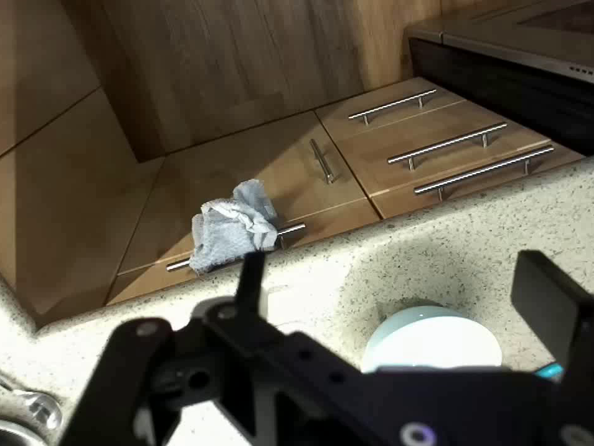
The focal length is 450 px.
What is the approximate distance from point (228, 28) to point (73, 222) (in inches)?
27.98

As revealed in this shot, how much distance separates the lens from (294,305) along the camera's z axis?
1.942 ft

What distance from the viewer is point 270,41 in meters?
1.266

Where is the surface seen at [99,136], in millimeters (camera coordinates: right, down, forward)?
(-466, -204, 1083)

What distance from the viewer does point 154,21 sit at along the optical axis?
121.0 centimetres

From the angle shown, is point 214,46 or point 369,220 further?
point 214,46

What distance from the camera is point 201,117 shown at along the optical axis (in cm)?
132.9

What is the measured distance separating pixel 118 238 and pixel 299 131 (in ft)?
1.663

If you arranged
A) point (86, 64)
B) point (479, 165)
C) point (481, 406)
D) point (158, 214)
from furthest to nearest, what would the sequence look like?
point (86, 64) > point (158, 214) > point (479, 165) > point (481, 406)

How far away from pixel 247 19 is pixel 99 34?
389 mm

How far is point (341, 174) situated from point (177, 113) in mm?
696

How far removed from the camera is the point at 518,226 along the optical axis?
1.886ft

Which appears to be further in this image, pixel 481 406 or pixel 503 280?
pixel 503 280

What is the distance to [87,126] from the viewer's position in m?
1.032

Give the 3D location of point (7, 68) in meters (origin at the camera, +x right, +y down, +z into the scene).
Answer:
(-0.479, -0.256, 0.764)

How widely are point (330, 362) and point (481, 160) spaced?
68.1 cm

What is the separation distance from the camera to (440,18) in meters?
1.252

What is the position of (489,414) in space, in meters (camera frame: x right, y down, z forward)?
(0.036, 0.035, 0.083)

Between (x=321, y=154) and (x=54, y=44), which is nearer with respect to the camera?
(x=321, y=154)

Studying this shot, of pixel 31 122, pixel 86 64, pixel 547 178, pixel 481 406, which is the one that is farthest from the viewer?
pixel 86 64

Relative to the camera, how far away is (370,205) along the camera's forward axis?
0.680 meters

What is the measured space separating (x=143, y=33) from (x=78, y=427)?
131.4 cm

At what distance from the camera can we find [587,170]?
0.555m
